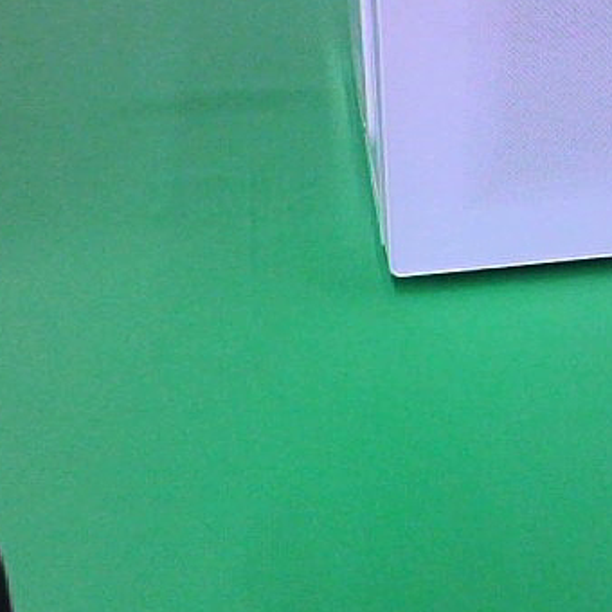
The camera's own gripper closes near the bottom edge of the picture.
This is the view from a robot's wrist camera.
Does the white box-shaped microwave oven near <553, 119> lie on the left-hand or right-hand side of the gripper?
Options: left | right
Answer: right
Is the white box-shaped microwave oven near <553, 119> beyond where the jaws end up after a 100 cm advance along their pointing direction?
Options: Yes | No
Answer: No
